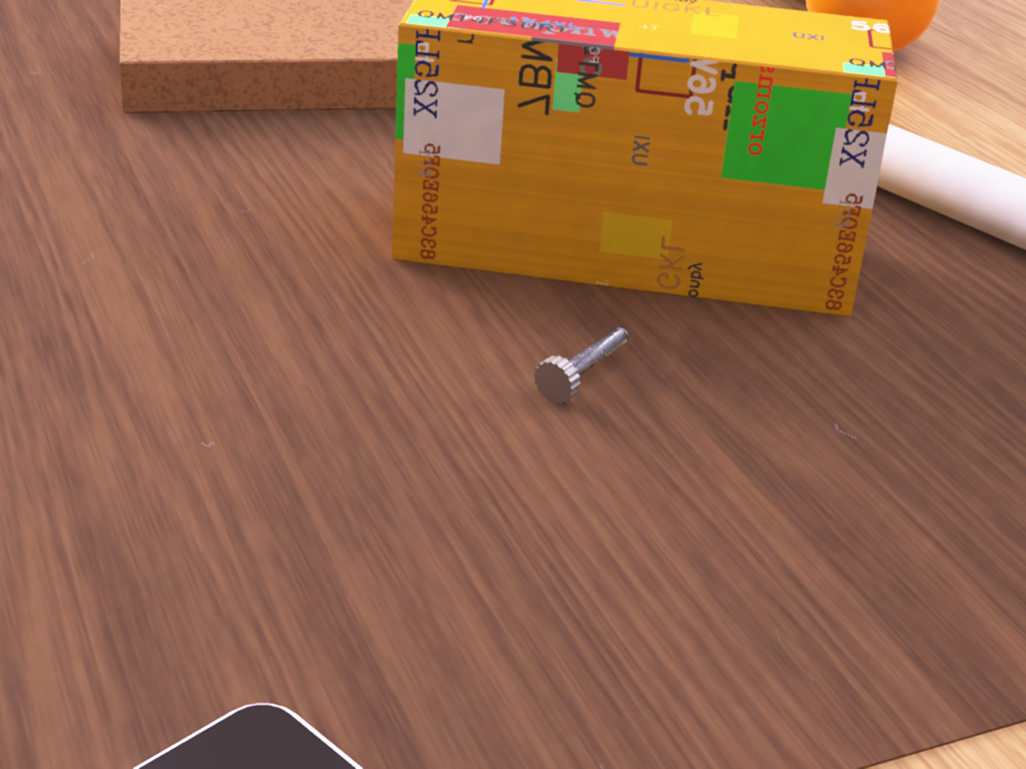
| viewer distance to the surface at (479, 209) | 56.5 cm |
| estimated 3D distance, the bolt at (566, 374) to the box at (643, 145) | 9.4 cm |
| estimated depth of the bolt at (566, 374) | 49.8 cm |
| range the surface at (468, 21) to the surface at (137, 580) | 22.5 cm |
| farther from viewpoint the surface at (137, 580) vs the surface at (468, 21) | The surface at (468, 21) |
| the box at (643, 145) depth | 54.4 cm |
